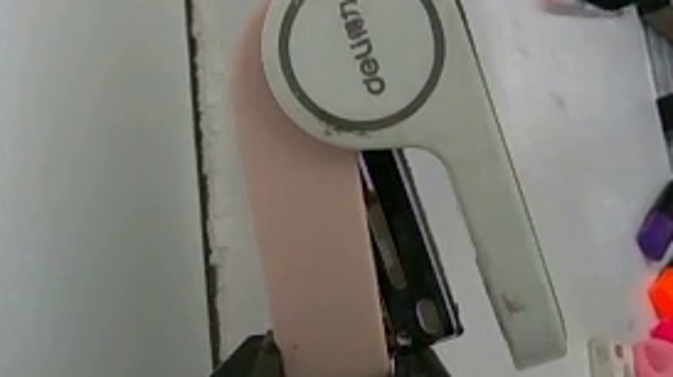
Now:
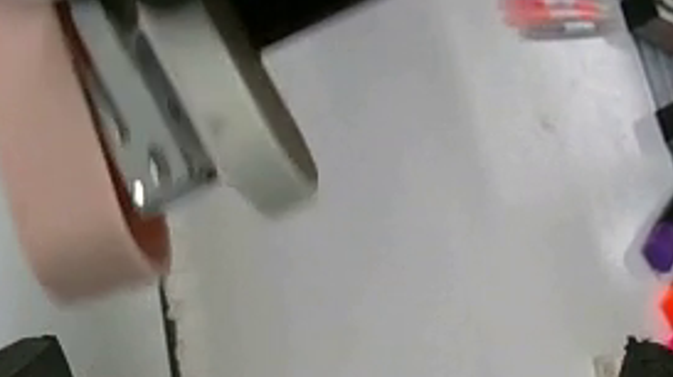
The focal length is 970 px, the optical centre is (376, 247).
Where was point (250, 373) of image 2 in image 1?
hidden
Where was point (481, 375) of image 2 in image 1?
[490, 347]
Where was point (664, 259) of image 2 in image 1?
[656, 248]
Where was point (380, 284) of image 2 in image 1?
hidden
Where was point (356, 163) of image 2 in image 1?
hidden
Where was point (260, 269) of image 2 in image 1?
hidden
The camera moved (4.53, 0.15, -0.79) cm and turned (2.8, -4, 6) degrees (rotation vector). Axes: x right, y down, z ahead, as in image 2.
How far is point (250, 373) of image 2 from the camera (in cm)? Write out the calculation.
Same point in image 1: hidden, so can't triangulate
Depth by eye ≈ 39.0 cm
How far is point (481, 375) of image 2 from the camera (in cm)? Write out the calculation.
Same point in image 1: (490, 347)
Lens distortion: small
Without the rotation = (490, 347) rotated by (-2.8, 4, -6) degrees = (573, 380)
Parallax in x = 573 - 481 = 92 px
Pixels from centre = 573 - 376 = 197 px
Depth = (focal length * move right - pixels from centre * move ahead) / parallax = (970 * 4.53 - 197 * (-0.79)) / 92 = (4394.1 - (-155.63)) / 92 = 4549.73 / 92 = 49.5 cm
